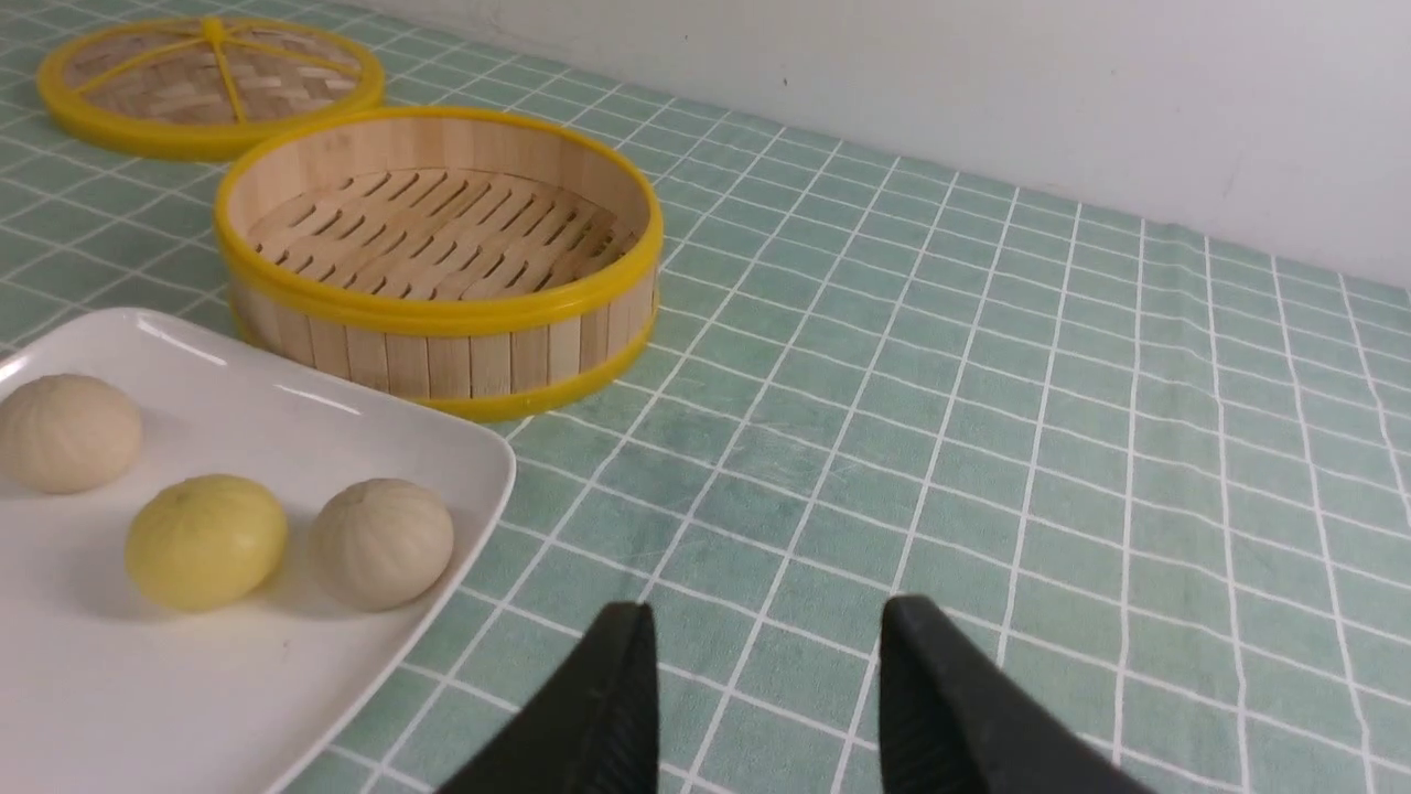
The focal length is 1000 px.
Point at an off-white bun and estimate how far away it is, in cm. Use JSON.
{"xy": [71, 420], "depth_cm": 39.0}
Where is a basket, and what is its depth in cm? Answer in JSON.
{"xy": [438, 233], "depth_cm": 56.5}
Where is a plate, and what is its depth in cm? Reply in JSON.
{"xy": [159, 701], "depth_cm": 34.1}
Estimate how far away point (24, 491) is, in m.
0.403
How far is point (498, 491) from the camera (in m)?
0.412
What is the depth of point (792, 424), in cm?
51.0
